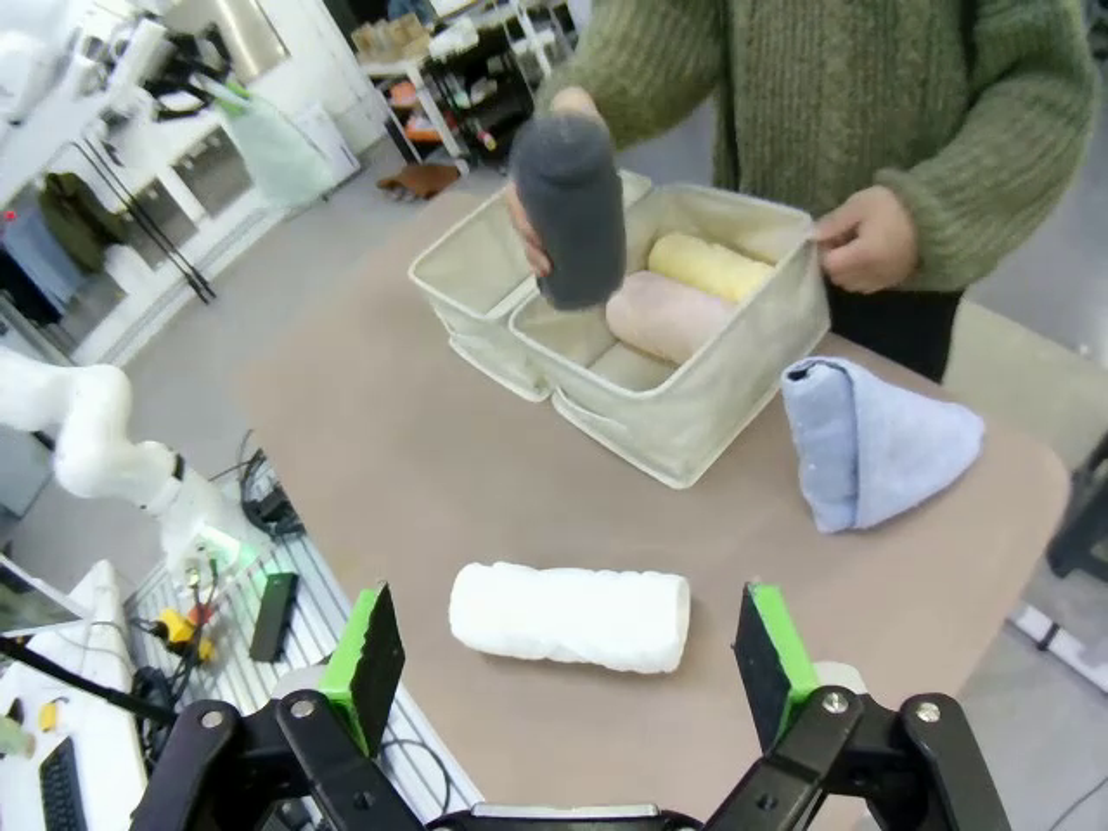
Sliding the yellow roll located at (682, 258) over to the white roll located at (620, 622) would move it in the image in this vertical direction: down.
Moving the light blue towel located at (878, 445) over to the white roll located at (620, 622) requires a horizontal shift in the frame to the left.
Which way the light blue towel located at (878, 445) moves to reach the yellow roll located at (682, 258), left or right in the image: left.
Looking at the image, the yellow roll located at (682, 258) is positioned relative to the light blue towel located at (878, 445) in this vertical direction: up.
